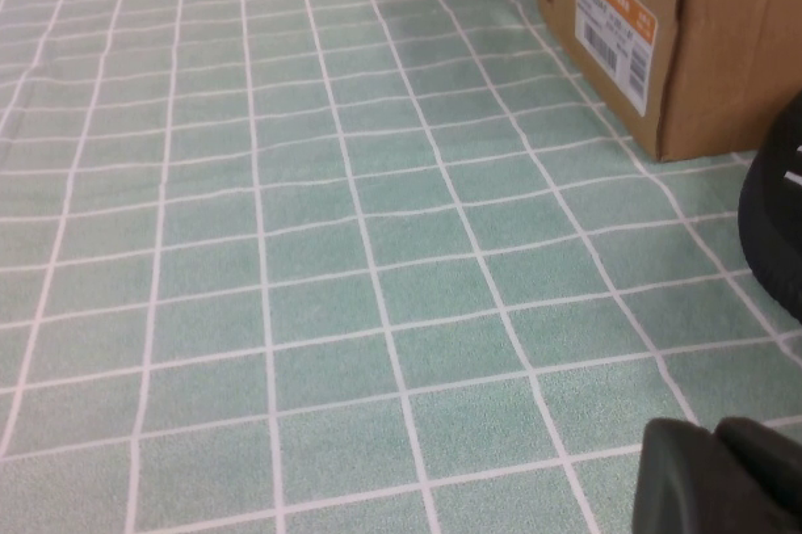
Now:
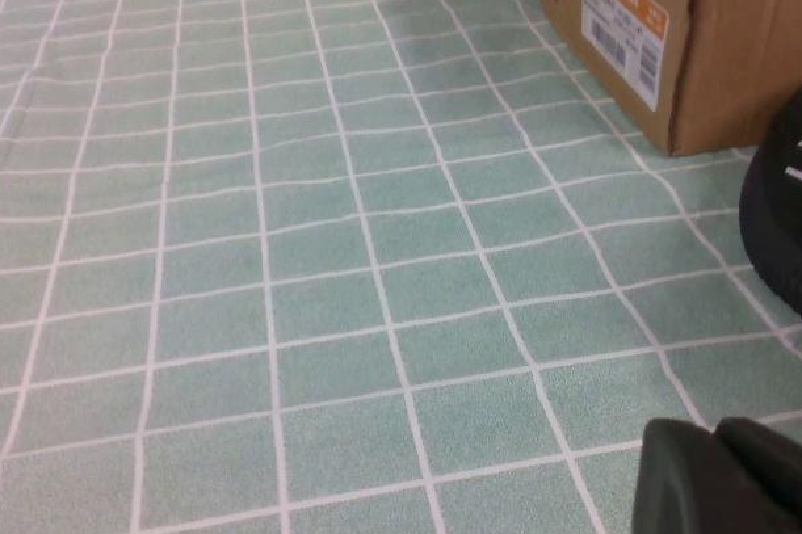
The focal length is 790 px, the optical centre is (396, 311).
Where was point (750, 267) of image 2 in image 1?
[748, 271]
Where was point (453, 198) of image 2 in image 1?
[451, 200]
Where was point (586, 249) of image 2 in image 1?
[583, 254]
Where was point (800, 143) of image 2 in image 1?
[799, 148]
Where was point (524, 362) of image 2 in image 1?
[521, 366]
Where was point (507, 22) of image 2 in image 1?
[507, 25]
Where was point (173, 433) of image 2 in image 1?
[169, 435]
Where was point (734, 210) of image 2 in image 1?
[733, 214]
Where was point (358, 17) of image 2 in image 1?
[358, 18]
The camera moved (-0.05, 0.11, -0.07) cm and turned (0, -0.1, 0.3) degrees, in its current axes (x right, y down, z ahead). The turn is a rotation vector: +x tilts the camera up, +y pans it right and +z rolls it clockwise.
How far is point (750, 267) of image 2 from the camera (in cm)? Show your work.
Same point in image 1: (748, 271)
Lens distortion: small
Without the rotation = (748, 271) rotated by (0, 0.1, -0.3) degrees = (749, 269)
Parallax in y = 269 - 267 = 2 px, too small to triangulate
Depth ≈ 33.5 cm
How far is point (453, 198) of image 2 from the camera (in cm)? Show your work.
Same point in image 1: (451, 200)
Lens distortion: small
Without the rotation = (451, 200) rotated by (0, 0.1, -0.3) degrees = (452, 200)
Parallax in y = 200 - 198 = 2 px, too small to triangulate
Depth ≈ 39.1 cm
